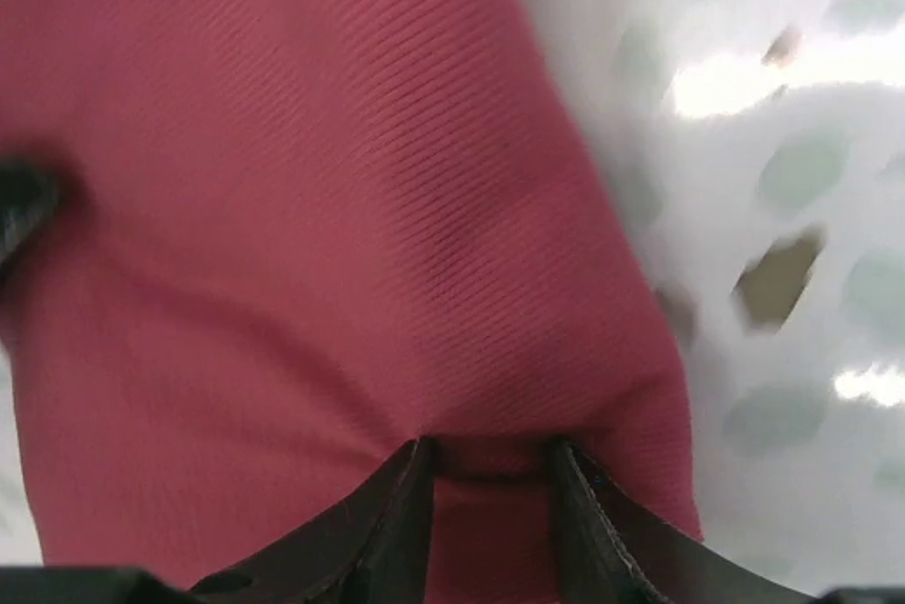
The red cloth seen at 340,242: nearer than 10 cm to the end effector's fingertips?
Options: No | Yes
Yes
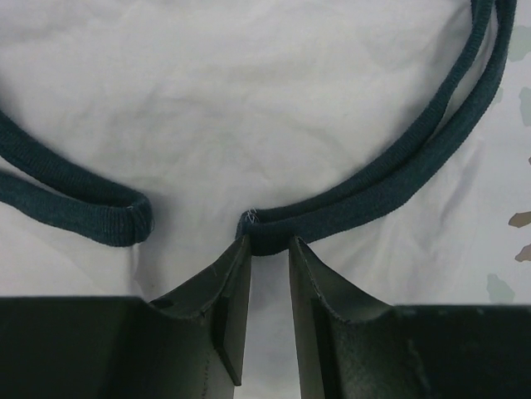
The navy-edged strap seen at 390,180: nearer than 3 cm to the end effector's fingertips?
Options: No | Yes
No
